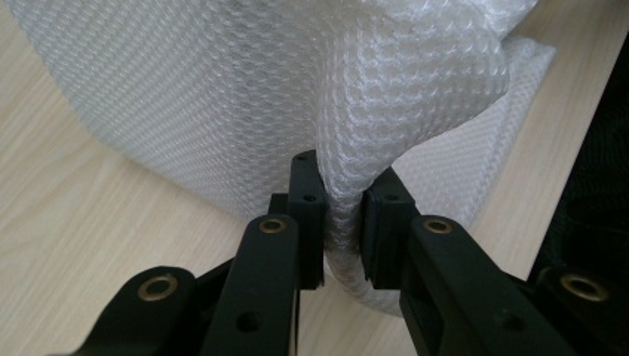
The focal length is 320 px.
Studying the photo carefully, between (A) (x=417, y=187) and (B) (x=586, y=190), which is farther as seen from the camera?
(B) (x=586, y=190)

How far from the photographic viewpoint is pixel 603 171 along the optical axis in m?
0.194

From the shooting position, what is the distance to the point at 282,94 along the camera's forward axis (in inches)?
3.72

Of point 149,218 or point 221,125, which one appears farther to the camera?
point 149,218

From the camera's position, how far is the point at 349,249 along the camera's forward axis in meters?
0.099

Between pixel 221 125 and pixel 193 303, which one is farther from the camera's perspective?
pixel 221 125

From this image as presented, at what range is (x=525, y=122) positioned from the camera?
180 mm

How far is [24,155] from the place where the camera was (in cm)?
20.1

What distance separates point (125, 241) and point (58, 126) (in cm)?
9.4

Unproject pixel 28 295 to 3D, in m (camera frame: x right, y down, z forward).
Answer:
(-0.155, 0.065, 0.174)

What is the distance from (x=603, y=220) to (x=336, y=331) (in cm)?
17.1

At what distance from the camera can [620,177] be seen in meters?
0.191

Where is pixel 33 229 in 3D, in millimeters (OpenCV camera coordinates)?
(-163, 30, 186)

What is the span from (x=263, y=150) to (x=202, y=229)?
0.086 metres

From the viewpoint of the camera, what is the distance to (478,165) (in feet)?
0.549

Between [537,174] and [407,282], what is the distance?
13.6 cm

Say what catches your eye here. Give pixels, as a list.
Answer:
- cloth (224, 97)

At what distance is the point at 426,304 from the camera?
0.074m
